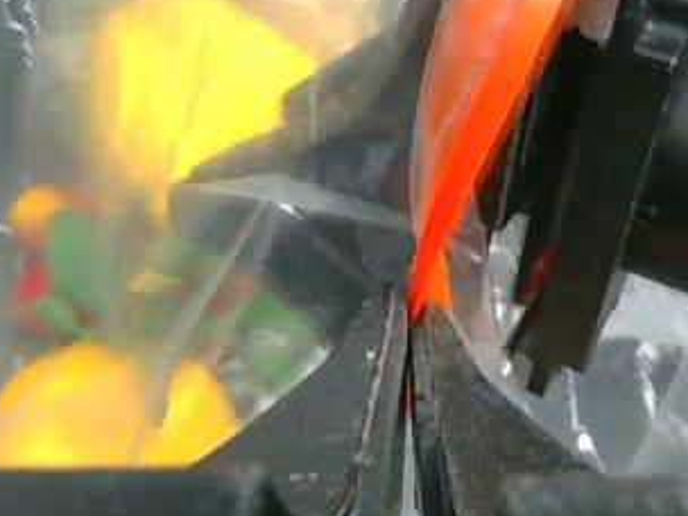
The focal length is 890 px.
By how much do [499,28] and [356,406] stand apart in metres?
0.050

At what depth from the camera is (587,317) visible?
0.500 ft

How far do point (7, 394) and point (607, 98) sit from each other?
245mm

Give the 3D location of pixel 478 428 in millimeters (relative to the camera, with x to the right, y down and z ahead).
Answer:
(14, 17, 89)

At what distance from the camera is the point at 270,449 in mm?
85

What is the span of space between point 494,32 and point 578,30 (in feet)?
0.073

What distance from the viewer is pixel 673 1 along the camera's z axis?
0.112m

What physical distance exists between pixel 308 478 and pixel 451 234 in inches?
2.47

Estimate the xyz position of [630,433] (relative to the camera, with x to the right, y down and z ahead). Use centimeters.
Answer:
(12.5, 7.6, 38.2)

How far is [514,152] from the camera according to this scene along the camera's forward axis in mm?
131

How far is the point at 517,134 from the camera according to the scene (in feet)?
0.423

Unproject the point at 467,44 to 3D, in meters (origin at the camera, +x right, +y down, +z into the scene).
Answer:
(0.016, -0.028, 0.114)

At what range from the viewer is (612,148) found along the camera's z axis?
0.129 m

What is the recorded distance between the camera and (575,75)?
5.24 inches

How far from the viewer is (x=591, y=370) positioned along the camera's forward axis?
383 millimetres

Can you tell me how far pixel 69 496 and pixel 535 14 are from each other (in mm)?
89

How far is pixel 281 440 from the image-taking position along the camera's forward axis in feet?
0.289
